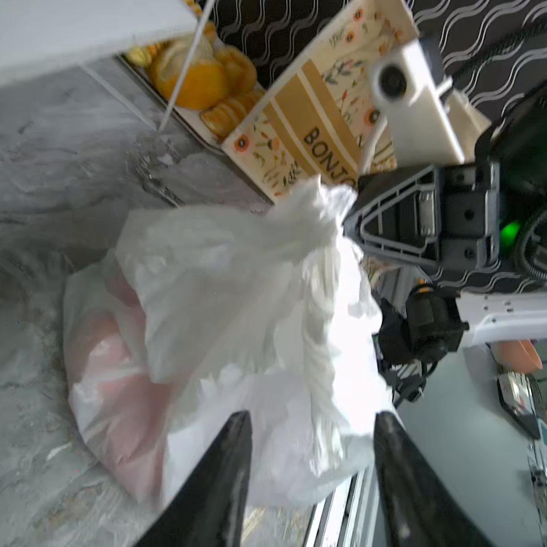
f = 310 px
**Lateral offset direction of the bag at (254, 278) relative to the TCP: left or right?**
left

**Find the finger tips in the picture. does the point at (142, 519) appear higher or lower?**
lower

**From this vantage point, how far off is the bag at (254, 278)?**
16.6 centimetres

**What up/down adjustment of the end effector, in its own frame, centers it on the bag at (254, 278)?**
up 0.4 centimetres

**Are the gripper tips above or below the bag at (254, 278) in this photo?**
below

